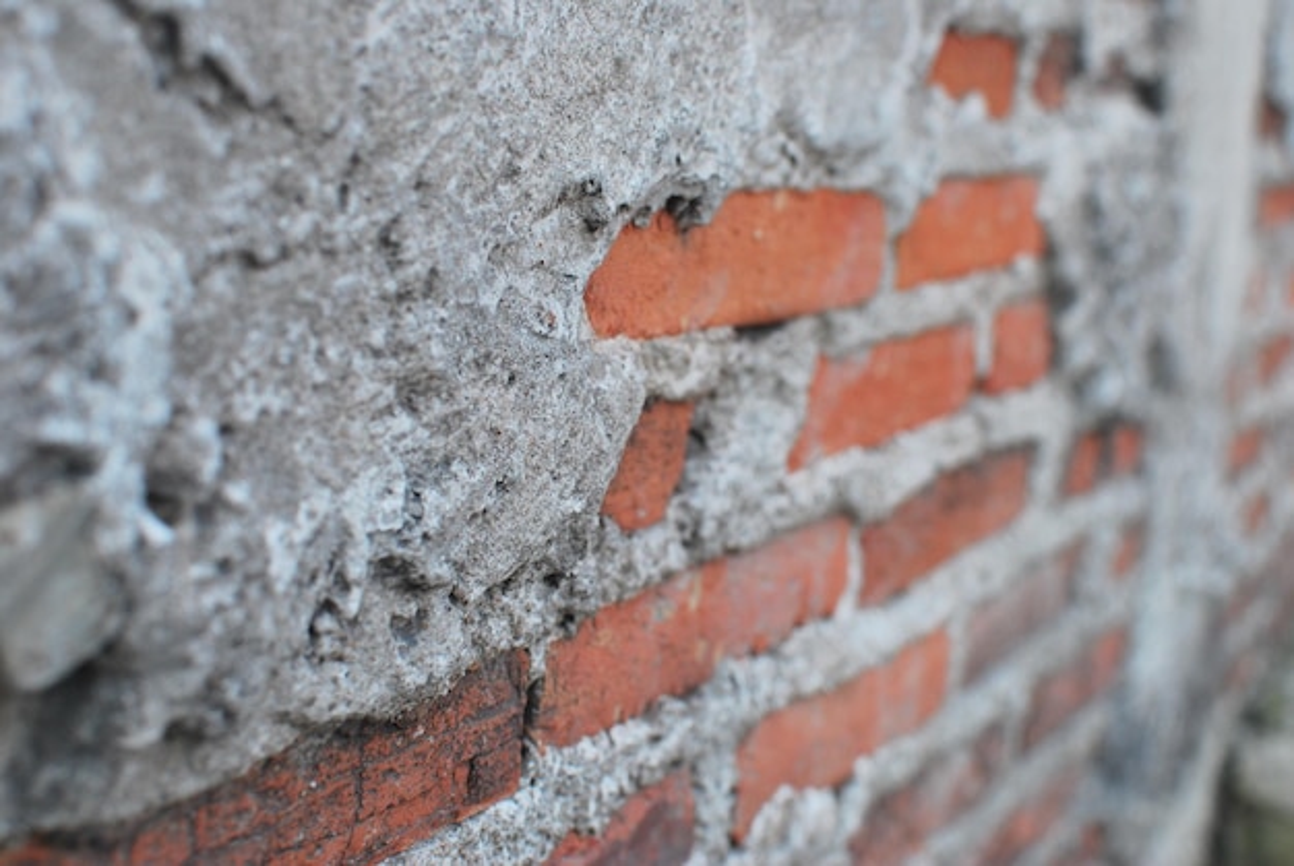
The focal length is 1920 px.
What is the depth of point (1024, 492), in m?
1.407
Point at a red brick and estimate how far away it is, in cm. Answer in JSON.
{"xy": [687, 631], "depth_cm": 104.8}
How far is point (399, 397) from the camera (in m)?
0.834
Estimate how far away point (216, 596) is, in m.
0.774
